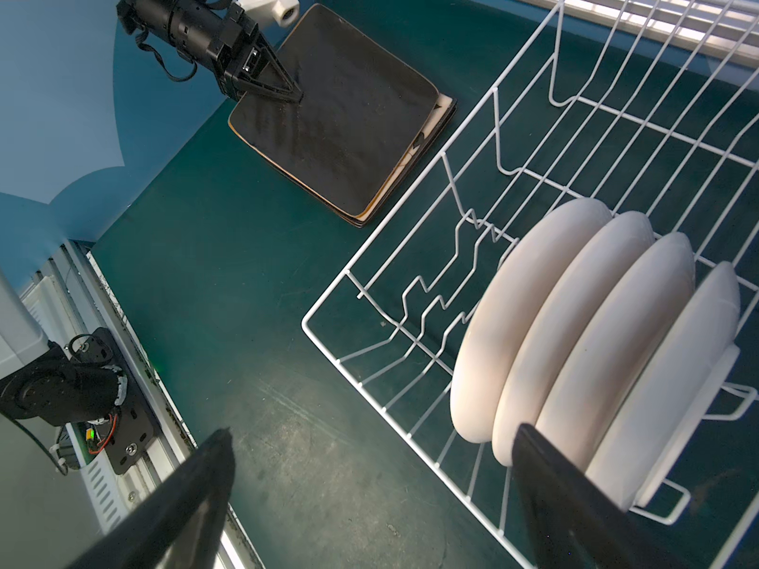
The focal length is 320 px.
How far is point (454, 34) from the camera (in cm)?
49.7
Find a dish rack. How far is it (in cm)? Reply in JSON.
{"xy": [690, 149], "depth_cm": 33.6}
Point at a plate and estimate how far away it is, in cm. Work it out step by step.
Location: (545, 252)
Edges: (454, 426), (579, 198)
Size in pixels = sqrt((579 - 454)**2 + (426 - 198)**2) = 260 px
Physical size ~ 16.4 cm
Distance = focal length * physical size / size in pixels = 320 * 16.4 / 260 = 20.2 cm
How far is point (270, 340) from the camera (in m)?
0.420
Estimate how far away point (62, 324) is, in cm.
53.2
